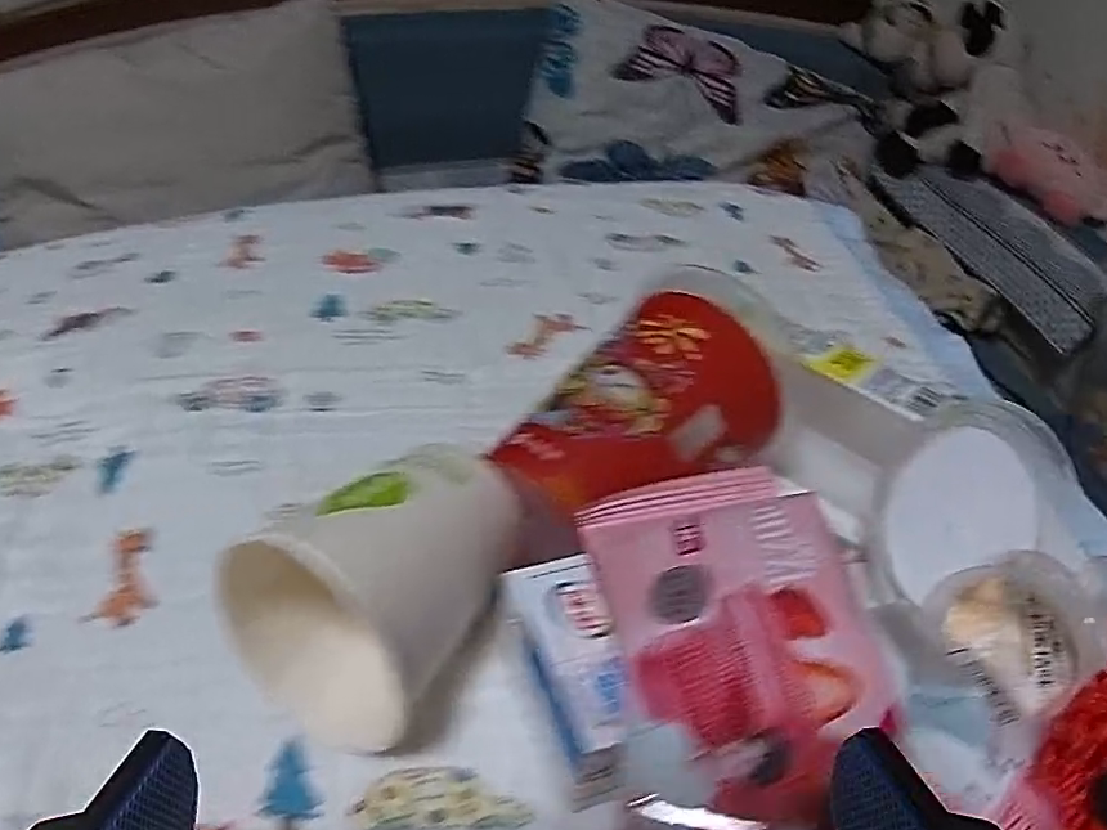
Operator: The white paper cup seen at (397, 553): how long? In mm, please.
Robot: 95 millimeters
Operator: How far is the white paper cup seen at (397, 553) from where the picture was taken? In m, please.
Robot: 0.212 meters
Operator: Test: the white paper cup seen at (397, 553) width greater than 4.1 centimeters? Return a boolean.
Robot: true
